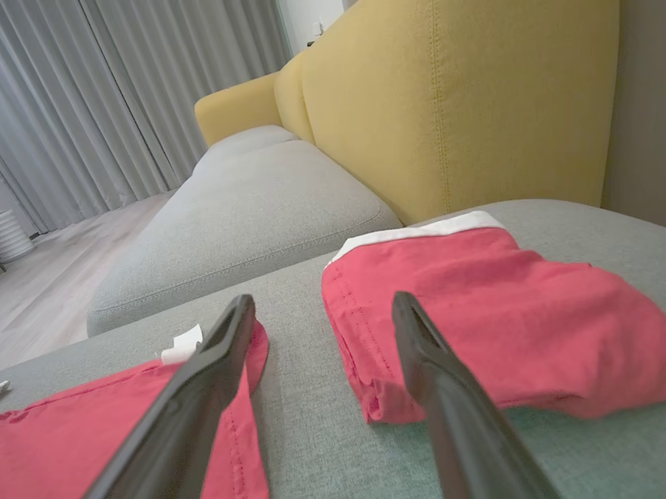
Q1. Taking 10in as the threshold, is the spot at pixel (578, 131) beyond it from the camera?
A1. Yes.

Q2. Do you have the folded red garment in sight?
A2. Yes.

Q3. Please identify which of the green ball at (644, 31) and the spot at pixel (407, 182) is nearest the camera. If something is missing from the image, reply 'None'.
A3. None

